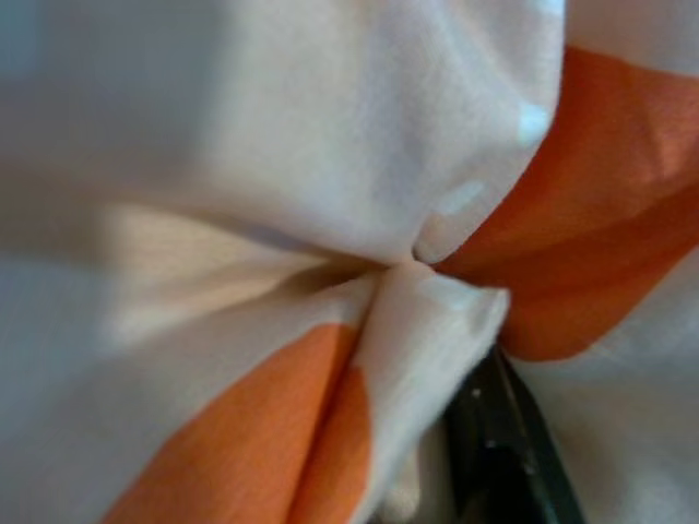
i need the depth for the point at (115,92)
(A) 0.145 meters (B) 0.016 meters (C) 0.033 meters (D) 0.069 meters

D

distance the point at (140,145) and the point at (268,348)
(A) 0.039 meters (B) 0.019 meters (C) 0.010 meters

A

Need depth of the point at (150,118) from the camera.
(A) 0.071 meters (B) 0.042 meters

A

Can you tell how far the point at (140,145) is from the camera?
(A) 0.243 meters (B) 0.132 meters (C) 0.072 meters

C

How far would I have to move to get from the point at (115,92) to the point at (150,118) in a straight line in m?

0.006 meters.

